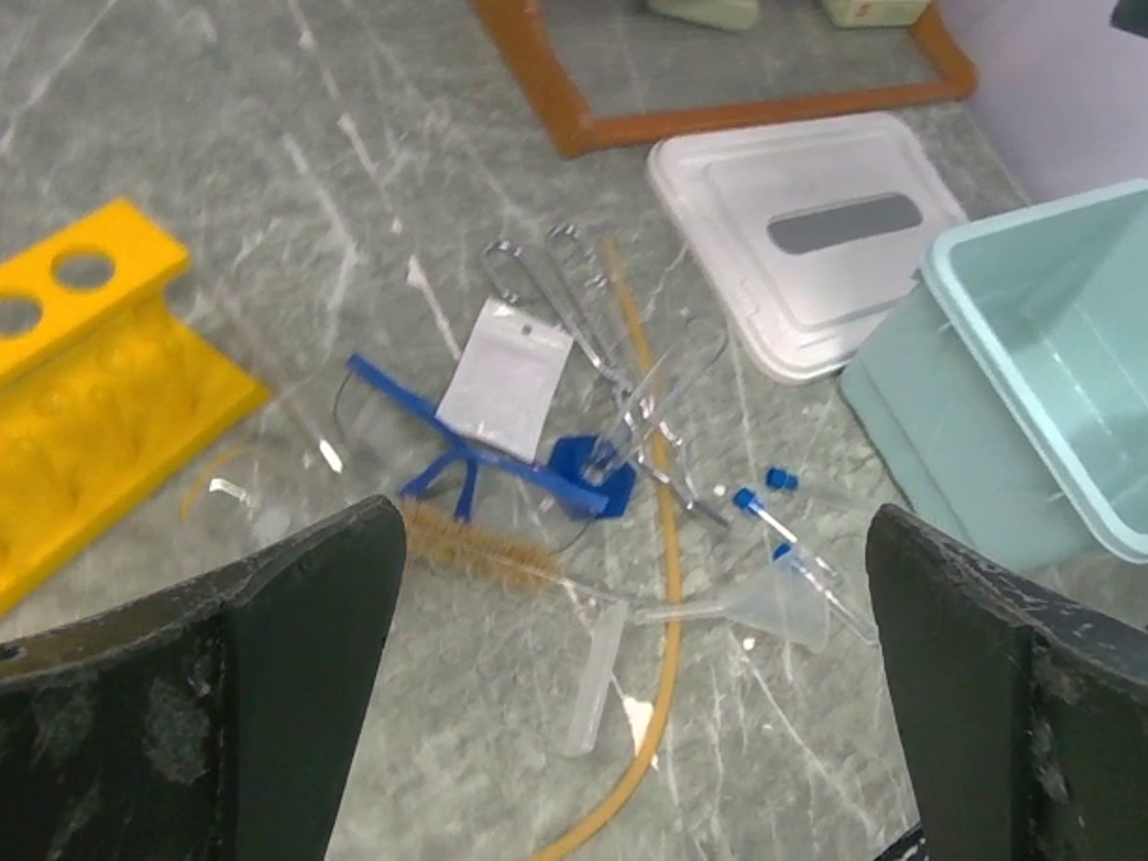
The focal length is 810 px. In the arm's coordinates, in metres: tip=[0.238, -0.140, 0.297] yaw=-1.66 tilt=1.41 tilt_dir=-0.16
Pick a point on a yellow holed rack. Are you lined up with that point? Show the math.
Yellow holed rack: at (51, 394)
Going straight down, the gripper lands at: (412, 724)
Error right in the picture ≈ -0.188 m
Error up in the picture ≈ 0.130 m
Picture right, in the arm's axes = (cos(yaw), sin(yaw)) = (cos(-1.66), sin(-1.66)) = (-0.089, -0.996)
Picture up, in the arm's axes = (-sin(yaw), cos(yaw)) = (0.996, -0.089)
Move = error right × picture right + error up × picture up = -0.188 × (-0.089, -0.996) + 0.130 × (0.996, -0.089) = (0.146, 0.176) m
Goal = tip + move = (0.238, -0.140) + (0.146, 0.176) = (0.384, 0.036) m
Distance to move = √(0.146² + 0.176²) = 0.229 m
Lined up (within 0.02 m)? 0.229 ≥ 0.02, so no
